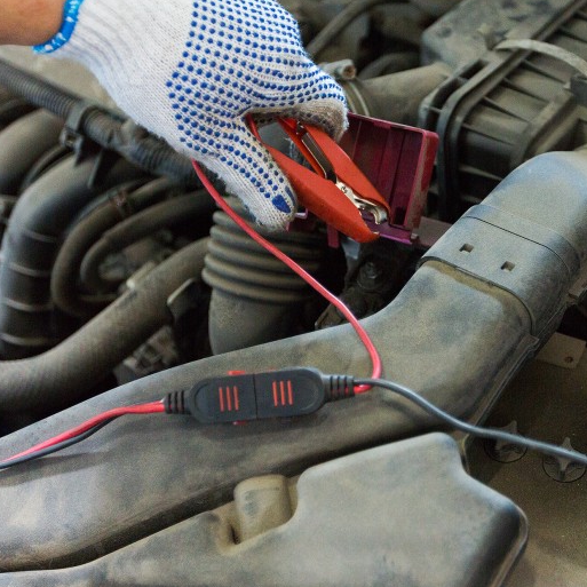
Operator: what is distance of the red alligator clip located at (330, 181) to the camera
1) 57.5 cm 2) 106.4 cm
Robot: 1
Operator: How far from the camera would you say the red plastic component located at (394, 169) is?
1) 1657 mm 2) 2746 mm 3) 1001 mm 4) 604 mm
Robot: 4
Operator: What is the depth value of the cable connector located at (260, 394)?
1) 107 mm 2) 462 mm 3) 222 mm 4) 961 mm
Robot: 2
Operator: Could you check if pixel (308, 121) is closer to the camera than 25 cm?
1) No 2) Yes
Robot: 1
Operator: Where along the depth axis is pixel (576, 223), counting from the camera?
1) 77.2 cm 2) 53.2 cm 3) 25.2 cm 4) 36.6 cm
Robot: 2
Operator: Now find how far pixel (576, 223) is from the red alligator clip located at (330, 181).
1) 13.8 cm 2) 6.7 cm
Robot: 1
